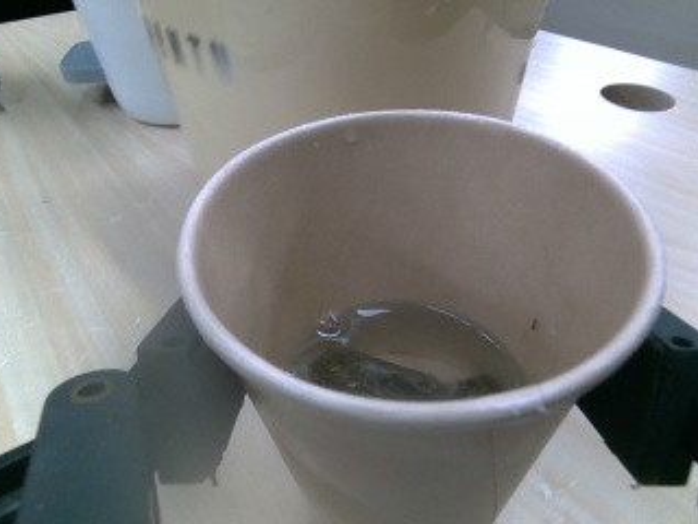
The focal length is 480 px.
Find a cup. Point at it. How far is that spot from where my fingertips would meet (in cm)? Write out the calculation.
Where the fingertips would meet: pixel (396, 289), depth ~ 11.2 cm
Cup: pixel (278, 64), depth ~ 13.2 cm
Ahead = object depth - fingertip depth = 13.2 - 11.2 = 2.0 cm
Right of the fingertips ~ -3.1 cm
Down from the fingertips ~ -6.1 cm
Distance = sqrt(ahead**2 + right**2 + down**2) = sqrt(2.0**2 + (-3.1)**2 + (-6.1)**2) = 7.1 cm
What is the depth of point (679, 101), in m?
0.339
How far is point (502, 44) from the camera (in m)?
0.143
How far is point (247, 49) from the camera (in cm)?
13.1
